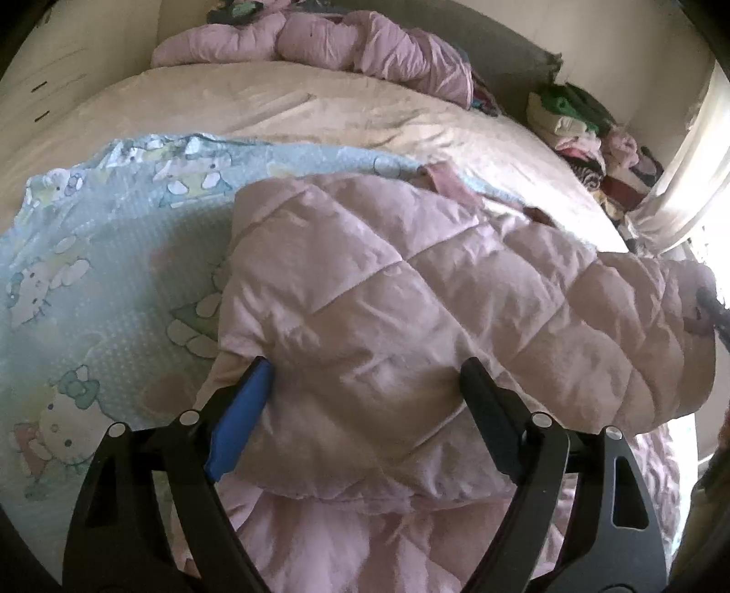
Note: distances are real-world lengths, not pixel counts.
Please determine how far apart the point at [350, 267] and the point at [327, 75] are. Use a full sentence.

The straight-line distance between the point at [350, 267] and the point at [327, 75] is 37.3 inches.

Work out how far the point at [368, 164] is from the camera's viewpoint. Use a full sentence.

The point at [368, 164] appears at a camera distance of 11.9 inches.

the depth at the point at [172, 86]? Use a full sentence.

In camera coordinates, the point at [172, 86] has a depth of 19.3 inches.

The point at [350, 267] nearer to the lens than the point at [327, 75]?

yes

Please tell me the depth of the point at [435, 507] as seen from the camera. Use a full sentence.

Relative to the camera, the point at [435, 507] sits at a depth of 3.5 inches.

